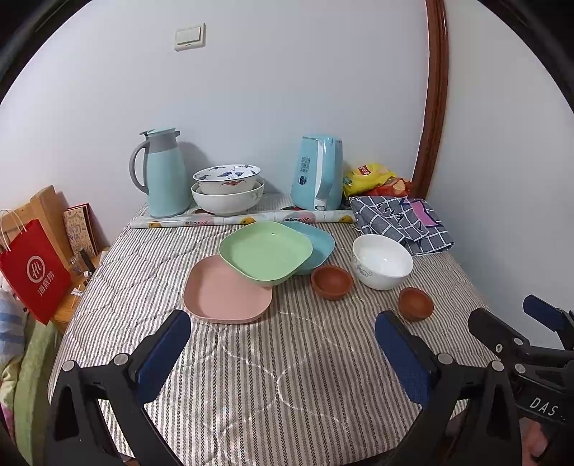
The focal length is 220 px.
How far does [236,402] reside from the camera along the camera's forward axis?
0.720 ft

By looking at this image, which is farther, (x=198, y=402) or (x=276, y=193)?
(x=276, y=193)

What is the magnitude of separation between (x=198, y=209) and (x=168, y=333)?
558mm

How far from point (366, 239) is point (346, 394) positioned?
0.289 metres

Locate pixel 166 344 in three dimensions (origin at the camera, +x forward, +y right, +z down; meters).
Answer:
(0.080, -0.051, 0.042)

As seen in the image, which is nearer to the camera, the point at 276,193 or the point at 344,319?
the point at 344,319

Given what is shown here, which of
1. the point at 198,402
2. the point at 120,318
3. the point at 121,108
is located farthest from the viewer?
the point at 121,108

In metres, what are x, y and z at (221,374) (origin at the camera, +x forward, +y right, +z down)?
(0.247, -0.081, 0.165)

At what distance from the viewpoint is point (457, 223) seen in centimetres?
55.6

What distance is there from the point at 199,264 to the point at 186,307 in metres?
0.098

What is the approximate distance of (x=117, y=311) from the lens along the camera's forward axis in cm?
30.1

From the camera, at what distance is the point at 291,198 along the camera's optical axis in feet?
2.028

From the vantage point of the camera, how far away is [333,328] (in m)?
0.317

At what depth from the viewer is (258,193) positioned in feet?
1.721

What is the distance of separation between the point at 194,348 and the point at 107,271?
0.295 metres

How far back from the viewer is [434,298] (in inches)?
14.28

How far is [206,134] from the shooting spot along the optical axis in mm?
556

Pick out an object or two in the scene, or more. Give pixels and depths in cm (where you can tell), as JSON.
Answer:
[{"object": "thermos jug", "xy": [161, 172], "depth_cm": 47.4}, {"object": "electric kettle", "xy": [318, 172], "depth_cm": 51.6}, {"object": "blue plate", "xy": [316, 244]}, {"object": "striped tablecloth", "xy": [287, 376], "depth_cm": 25.3}, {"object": "green plate", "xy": [264, 253], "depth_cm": 39.5}, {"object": "pink plate", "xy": [228, 293], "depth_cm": 35.6}]
